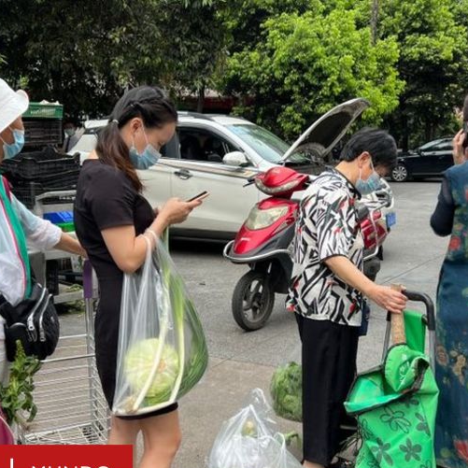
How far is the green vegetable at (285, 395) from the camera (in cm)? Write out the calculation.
Edges: (291, 361), (291, 421)
Actual size: about 29.2 cm
Size in the image = 421 - 361 = 60 px
Focal length: about 720 px
Distance from the camera = focal length * actual size / size in the image = 720 * 29.2 / 60 = 350.4 cm
